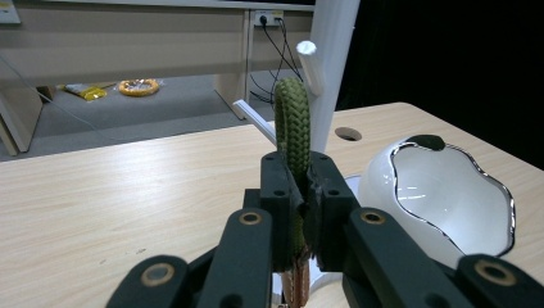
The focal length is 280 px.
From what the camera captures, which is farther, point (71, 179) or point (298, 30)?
point (298, 30)

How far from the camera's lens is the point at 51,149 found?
4.346ft

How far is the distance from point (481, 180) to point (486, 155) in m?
0.266

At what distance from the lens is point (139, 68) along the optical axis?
1.333 metres

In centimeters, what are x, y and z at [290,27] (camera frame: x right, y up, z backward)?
(10.1, 69.1, -151.5)

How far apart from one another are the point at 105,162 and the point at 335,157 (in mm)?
327

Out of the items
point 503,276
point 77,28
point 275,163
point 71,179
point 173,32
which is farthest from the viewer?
point 173,32

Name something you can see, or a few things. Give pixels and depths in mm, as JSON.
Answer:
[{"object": "keychain", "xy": [293, 125], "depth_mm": 95}]

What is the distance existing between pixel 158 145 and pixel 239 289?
15.76 inches

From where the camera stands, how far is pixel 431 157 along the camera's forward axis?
28.1 cm

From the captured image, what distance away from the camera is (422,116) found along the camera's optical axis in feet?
1.962

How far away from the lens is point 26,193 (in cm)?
31.4

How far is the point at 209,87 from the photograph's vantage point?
208.8 centimetres

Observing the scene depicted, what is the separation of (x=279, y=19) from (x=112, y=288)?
4.866ft

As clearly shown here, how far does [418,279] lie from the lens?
0.172ft

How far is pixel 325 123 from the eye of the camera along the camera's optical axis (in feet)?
0.523

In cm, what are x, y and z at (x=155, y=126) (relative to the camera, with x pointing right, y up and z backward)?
(-66.3, 15.9, -158.7)

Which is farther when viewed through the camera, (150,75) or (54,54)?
(150,75)
